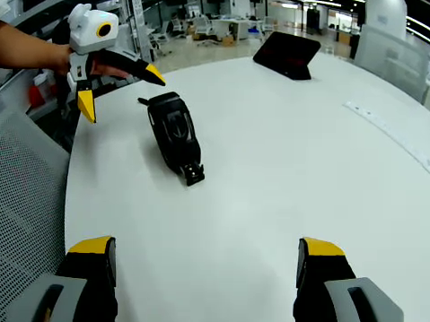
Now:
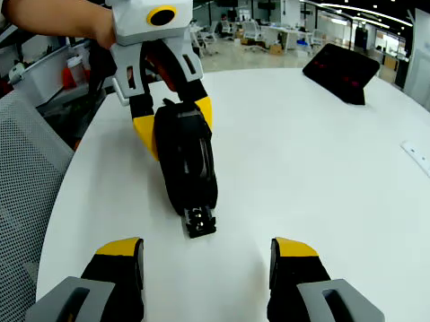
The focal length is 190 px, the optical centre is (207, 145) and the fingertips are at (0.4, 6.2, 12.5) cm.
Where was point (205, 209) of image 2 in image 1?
[194, 164]
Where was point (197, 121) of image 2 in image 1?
[180, 102]
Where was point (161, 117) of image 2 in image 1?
[149, 105]
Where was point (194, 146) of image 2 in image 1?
[181, 118]
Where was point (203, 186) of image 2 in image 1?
[190, 147]
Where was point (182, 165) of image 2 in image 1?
[176, 130]
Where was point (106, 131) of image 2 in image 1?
[94, 128]
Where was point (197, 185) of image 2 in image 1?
[187, 145]
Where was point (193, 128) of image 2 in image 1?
[178, 107]
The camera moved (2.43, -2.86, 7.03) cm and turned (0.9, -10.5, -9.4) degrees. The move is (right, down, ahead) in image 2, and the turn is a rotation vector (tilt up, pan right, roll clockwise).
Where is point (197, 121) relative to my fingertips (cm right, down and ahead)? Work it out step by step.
In image 1: (180, 102)
Lens distortion: small
Without the rotation = (180, 102) rotated by (-0.9, 10.5, 9.4) degrees = (222, 104)
Parallax in x = 222 − 197 = 25 px
Pixels from centre = 222 − 207 = 15 px
Depth = (focal length × move right − pixels from centre × move ahead) ÷ parallax = (190 × 2.43 − 15 × 7.03) ÷ 25 = (461.7 − 105.45) ÷ 25 = 356.25 ÷ 25 = 14.2 cm
Right of the camera = (x − centre x) × depth ÷ focal length = (197 − 207) × 14.2 ÷ 190 = -0.7 cm
Down from the camera = (y − centre y) × depth ÷ focal length = (121 − 145) × 14.2 ÷ 190 = -1.8 cm
Offset = (right, down, depth) − fingertips = (-0.7, -1.8, 14.2) − (0.4, 6.2, 12.5) = (-1.1, -8.0, 1.7) cm
Would closing now pinch that exact spot? no
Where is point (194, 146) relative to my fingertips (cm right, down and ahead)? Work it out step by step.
In image 1: (181, 118)
Lens distortion: small
Without the rotation = (181, 118) rotated by (-0.9, 10.5, 9.4) degrees = (220, 120)
Parallax in x = 220 − 194 = 26 px
Pixels from centre = 220 − 207 = 13 px
Depth = (focal length × move right − pixels from centre × move ahead) ÷ parallax = (190 × 2.43 − 13 × 7.03) ÷ 26 = (461.7 − 91.39) ÷ 26 = 370.31 ÷ 26 = 14.2 cm
Right of the camera = (x − centre x) × depth ÷ focal length = (194 − 207) × 14.2 ÷ 190 = -1.0 cm
Down from the camera = (y − centre y) × depth ÷ focal length = (146 − 145) × 14.2 ÷ 190 = 0.1 cm
Offset = (right, down, depth) − fingertips = (-1.0, 0.1, 14.2) − (0.4, 6.2, 12.5) = (-1.4, -6.1, 1.7) cm
Would closing now pinch that exact spot? no
